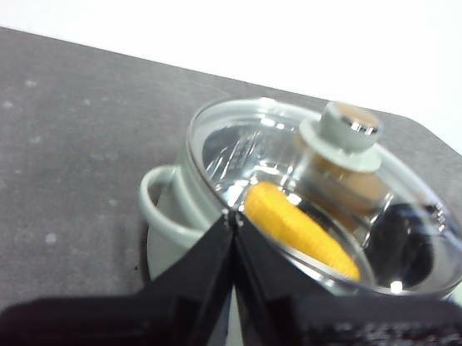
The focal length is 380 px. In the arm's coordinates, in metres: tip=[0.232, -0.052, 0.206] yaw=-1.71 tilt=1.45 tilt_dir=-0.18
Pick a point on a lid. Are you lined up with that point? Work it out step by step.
Lid: at (404, 240)
Going straight down, the gripper lands: below the picture
Offset right in the picture ≈ 0.198 m
Offset up in the picture ≈ 0.162 m
Picture right, in the arm's axes = (cos(yaw), sin(yaw)) = (cos(-1.71), sin(-1.71)) = (-0.139, -0.990)
Picture up, in the arm's axes = (-sin(yaw), cos(yaw)) = (0.990, -0.139)
Move = offset right * picture right + offset up * picture up = 0.198 * (-0.139, -0.990) + 0.162 * (0.990, -0.139) = (0.133, -0.219) m
Goal = tip + move = (0.232, -0.052) + (0.133, -0.219) = (0.365, -0.271) m
Length of the move = sqrt(0.133^2 + (-0.219)^2) = 0.256 m
Lined up (within 0.02 m)? 0.256 >= 0.02, so no
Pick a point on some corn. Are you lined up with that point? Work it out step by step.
Corn: at (268, 207)
Going straight down, the gripper lands: below the picture
Offset right in the picture ≈ 0.072 m
Offset up in the picture ≈ 0.176 m
Picture right, in the arm's axes = (cos(yaw), sin(yaw)) = (cos(-1.71), sin(-1.71)) = (-0.139, -0.990)
Picture up, in the arm's axes = (-sin(yaw), cos(yaw)) = (0.990, -0.139)
Move = offset right * picture right + offset up * picture up = 0.072 * (-0.139, -0.990) + 0.176 * (0.990, -0.139) = (0.164, -0.096) m
Goal = tip + move = (0.232, -0.052) + (0.164, -0.096) = (0.396, -0.148) m
Length of the move = sqrt(0.164^2 + (-0.096)^2) = 0.190 m
Lined up (within 0.02 m)? 0.190 >= 0.02, so no
